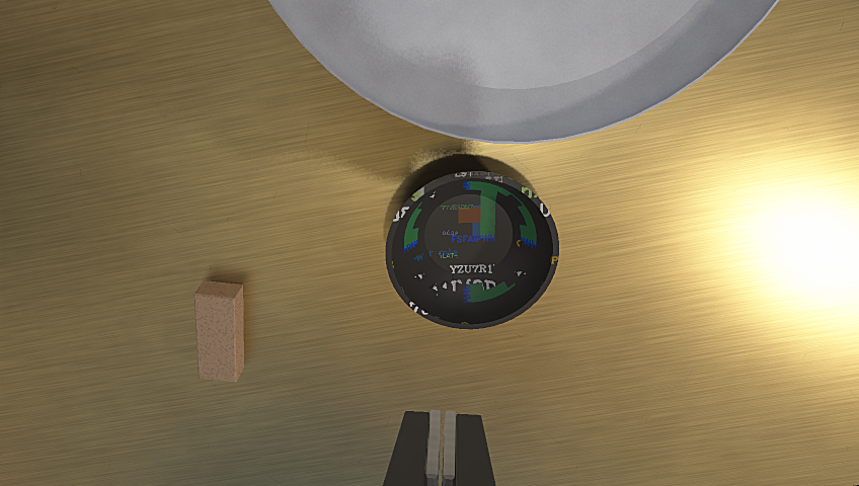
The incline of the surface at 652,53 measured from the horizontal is 16°.
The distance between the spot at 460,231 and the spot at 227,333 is 0.15 meters.
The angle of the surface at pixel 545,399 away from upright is 90°.
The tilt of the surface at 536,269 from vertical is 29°.
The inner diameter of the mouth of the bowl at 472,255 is 0.08 meters.
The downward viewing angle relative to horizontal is 66°.
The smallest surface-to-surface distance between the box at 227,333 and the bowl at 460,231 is 0.09 meters.
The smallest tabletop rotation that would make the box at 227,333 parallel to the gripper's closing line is 84°.
